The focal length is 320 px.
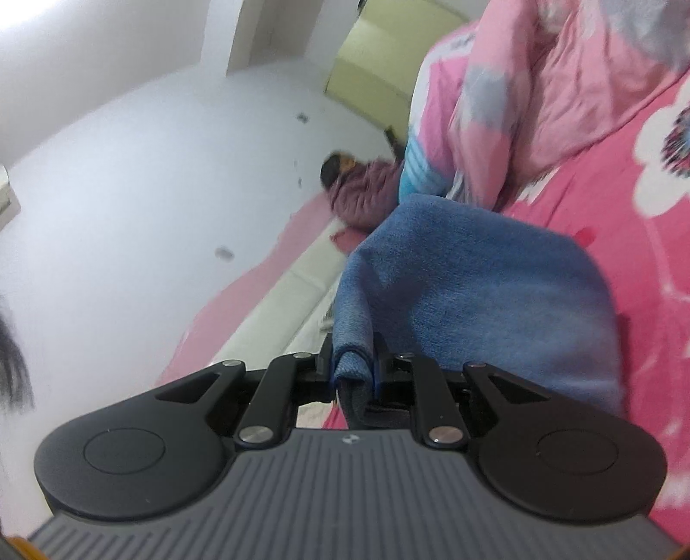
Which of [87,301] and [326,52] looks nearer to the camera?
[87,301]

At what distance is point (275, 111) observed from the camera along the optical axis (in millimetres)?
2010

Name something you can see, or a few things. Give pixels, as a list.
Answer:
- jeans (474, 293)

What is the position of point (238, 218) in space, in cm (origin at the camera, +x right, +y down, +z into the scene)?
(-54.6, -23.8, 149.6)

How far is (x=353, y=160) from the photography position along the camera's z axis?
1.521 meters

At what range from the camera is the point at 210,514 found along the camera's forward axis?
0.112 feet

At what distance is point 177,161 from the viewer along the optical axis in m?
1.529

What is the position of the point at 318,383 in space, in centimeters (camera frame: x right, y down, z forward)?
(-1.0, 3.4, 9.1)

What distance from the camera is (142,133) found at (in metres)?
1.525

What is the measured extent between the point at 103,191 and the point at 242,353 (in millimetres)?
1115

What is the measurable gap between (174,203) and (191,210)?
102 millimetres

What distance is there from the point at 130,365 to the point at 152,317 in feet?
0.726

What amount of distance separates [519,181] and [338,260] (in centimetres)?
90.7

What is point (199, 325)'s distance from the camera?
3.756ft

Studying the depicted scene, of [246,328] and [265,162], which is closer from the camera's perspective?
[246,328]

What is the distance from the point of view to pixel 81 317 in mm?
958

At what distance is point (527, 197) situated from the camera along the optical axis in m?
0.620

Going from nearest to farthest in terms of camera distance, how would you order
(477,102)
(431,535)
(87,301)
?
(431,535) < (477,102) < (87,301)
